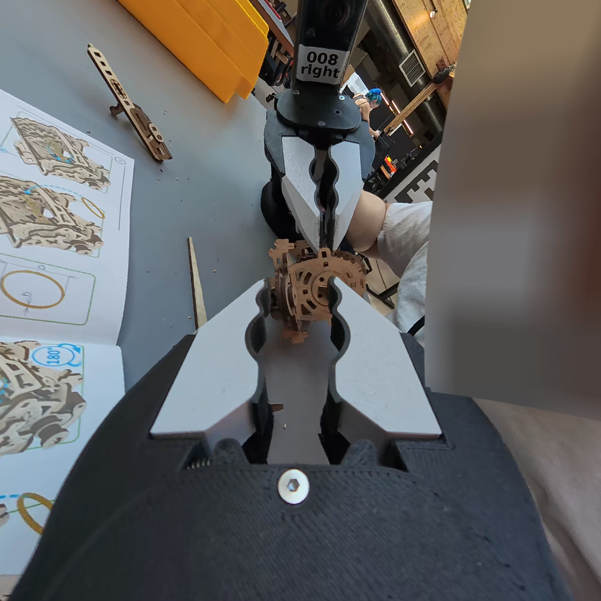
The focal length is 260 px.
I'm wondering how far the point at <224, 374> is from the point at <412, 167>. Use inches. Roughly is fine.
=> Estimated: 38 in.
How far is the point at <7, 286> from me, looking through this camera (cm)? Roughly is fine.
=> Around 10 cm.
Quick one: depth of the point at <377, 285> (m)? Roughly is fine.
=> About 3.05 m.
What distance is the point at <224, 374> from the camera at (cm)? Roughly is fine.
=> 8 cm, roughly.
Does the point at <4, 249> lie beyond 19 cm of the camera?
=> No
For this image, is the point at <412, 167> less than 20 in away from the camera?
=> No
